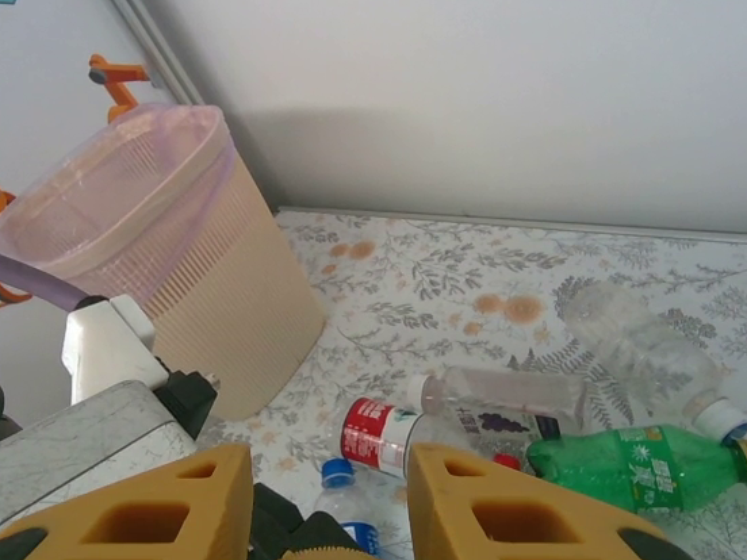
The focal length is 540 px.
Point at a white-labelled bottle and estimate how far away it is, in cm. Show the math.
Pixel: (655, 361)
Opposite edges: (633, 397), (683, 336)
Apparent span = √((683 - 633)² + (397 - 336)²) = 79 px
Physical span ≈ 7.3 cm
Depth = focal length × physical span / apparent span = 540 × 7.3 / 79 = 49.9 cm
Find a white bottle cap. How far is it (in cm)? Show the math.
Pixel: (721, 420)
Opposite edges: (711, 436), (735, 409)
Apparent span = √((735 - 711)² + (436 - 409)²) = 36 px
Physical span ≈ 2.6 cm
Depth = focal length × physical span / apparent span = 540 × 2.6 / 36 = 39.0 cm
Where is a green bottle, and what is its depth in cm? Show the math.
Pixel: (655, 467)
Opposite edges: (642, 429), (644, 509)
Apparent span = √((644 - 642)² + (509 - 429)²) = 80 px
Physical span ≈ 5.5 cm
Depth = focal length × physical span / apparent span = 540 × 5.5 / 80 = 37.1 cm
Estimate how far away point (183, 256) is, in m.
0.507
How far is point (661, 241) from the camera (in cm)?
57.2
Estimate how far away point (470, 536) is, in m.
0.062
